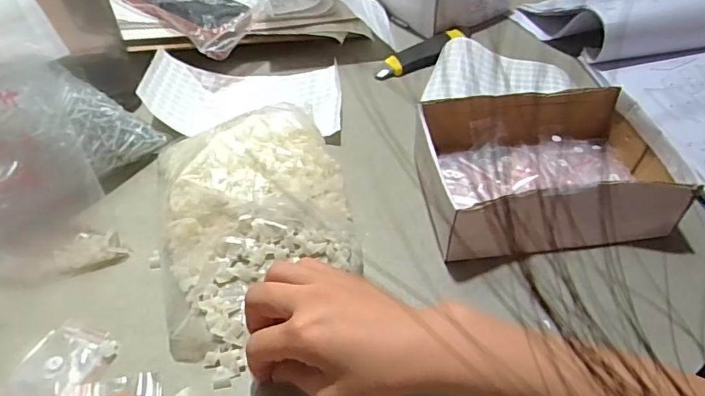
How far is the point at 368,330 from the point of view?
323 mm

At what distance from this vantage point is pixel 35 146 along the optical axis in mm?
465

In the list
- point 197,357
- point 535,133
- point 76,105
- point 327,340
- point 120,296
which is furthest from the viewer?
point 535,133

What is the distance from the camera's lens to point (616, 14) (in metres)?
0.641

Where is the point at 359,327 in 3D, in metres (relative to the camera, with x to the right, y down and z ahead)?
(0.005, 0.081, 0.324)

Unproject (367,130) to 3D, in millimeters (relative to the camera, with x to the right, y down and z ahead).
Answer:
(19, -78, 600)

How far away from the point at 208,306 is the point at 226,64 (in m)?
0.350

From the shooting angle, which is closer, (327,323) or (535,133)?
(327,323)

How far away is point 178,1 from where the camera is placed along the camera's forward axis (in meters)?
0.660

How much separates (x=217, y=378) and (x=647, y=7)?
0.647 m

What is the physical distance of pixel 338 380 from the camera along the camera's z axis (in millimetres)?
320

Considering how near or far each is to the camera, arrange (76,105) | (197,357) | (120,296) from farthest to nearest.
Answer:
(76,105) → (120,296) → (197,357)

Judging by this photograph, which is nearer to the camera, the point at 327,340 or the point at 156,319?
the point at 327,340

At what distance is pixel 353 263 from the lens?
453 millimetres

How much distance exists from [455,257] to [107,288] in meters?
0.292

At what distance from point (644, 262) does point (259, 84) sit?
47.5 centimetres

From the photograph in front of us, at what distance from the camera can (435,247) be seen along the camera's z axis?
0.464m

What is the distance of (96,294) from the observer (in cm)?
44.4

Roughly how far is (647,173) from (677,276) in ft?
0.355

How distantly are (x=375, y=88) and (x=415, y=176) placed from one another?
0.170 m

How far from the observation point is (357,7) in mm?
721

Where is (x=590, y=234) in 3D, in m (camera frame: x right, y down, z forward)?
(0.221, 0.033, 0.462)

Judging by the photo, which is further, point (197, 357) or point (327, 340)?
point (197, 357)
